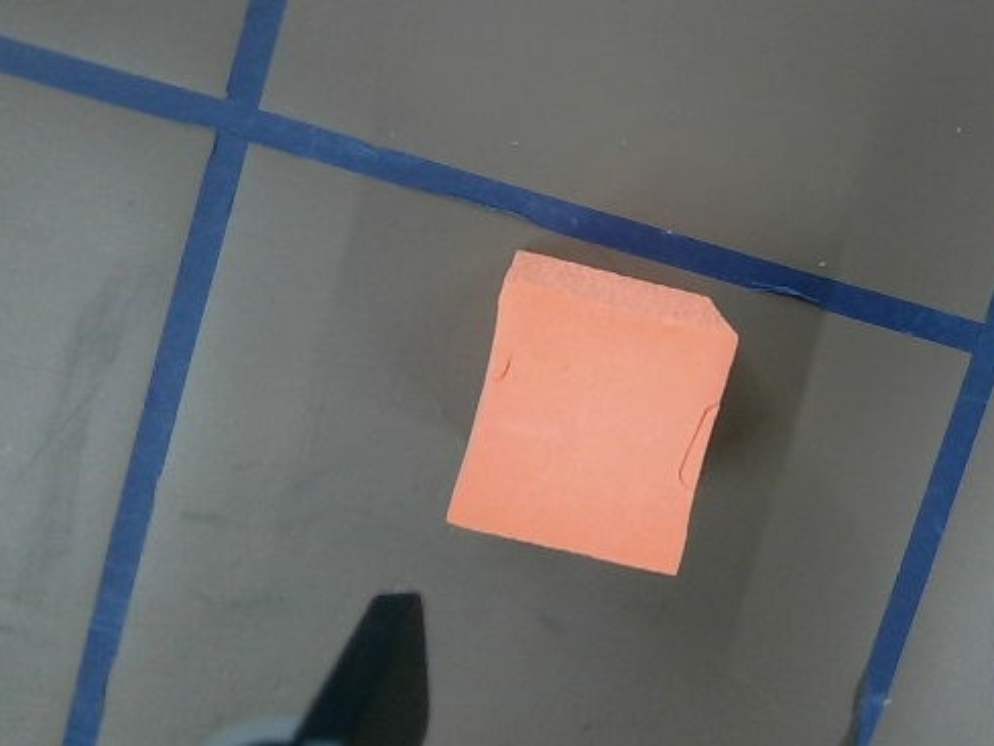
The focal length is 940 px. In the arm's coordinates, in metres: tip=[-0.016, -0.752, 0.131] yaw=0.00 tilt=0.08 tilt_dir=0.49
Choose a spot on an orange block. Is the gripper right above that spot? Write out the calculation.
Orange block: at (606, 364)
Going straight down, the gripper lands at: (667, 492)
Gap right in the picture ≈ -0.014 m
Gap up in the picture ≈ 0.032 m
Picture right, in the arm's axes = (cos(yaw), sin(yaw)) = (cos(0.00), sin(0.00)) = (1.000, 0.000)
Picture up, in the arm's axes = (-sin(yaw), cos(yaw)) = (0.000, 1.000)
Move = gap right × picture right + gap up × picture up = -0.014 × (1.000, 0.000) + 0.032 × (0.000, 1.000) = (-0.014, 0.032) m
Goal = tip + move = (-0.016, -0.752) + (-0.014, 0.032) = (-0.030, -0.720) m
Distance to move = √((-0.014)² + 0.032²) = 0.035 m
Lined up (within 0.02 m)? 0.035 ≥ 0.02, so no
